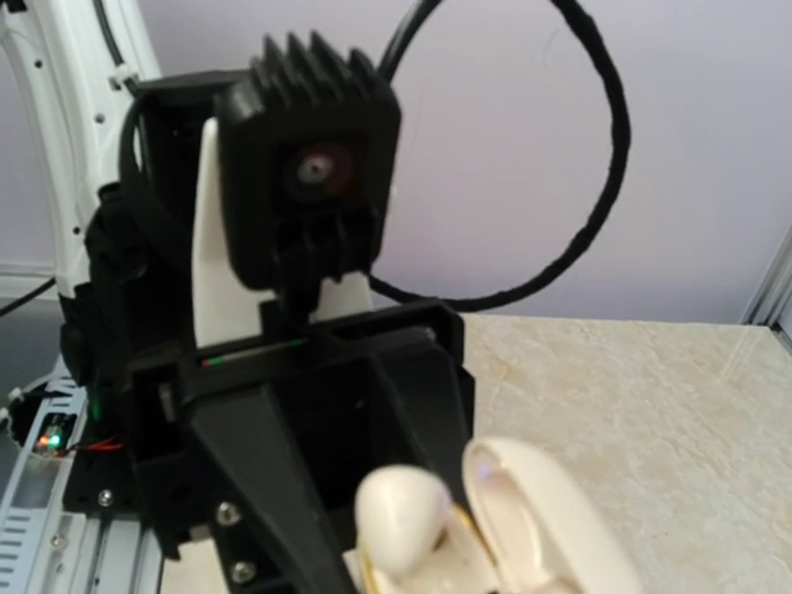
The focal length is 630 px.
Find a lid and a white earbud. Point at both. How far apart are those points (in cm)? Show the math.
Lid: pixel (548, 538), depth ≈ 9.4 cm
White earbud: pixel (402, 501), depth ≈ 9.6 cm
Gap in the image plane ≈ 2.4 cm
Depth gap = 9.6 - 9.4 = 0.2 cm
Distance = sqrt(gap in the image plane^2 + depth gap^2) = sqrt(2.4^2 + 0.2^2) = 2.4 cm
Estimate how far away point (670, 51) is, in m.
0.595
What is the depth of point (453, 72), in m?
0.591
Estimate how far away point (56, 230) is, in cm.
38.5
